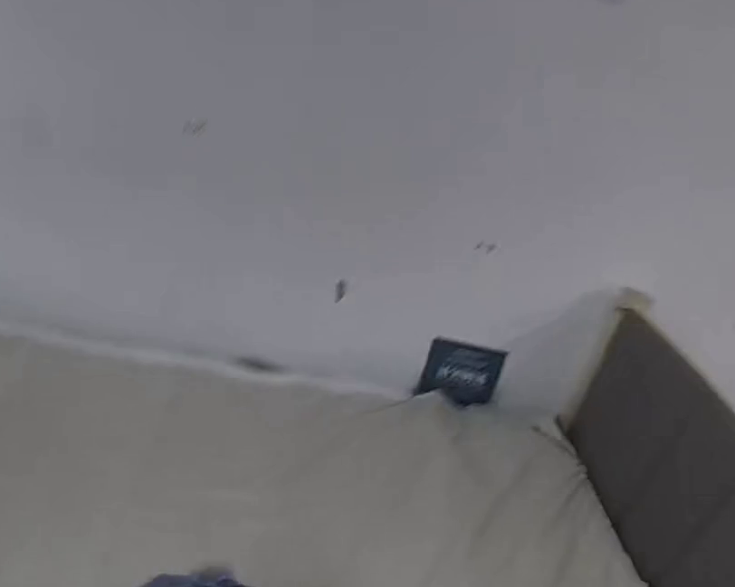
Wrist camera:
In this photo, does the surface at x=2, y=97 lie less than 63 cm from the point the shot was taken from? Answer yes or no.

No.

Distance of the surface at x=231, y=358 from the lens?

About 112 cm.

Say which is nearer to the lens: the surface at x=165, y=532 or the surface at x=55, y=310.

The surface at x=165, y=532.

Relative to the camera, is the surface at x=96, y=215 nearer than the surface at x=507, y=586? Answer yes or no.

No.

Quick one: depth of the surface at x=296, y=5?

About 90 cm.

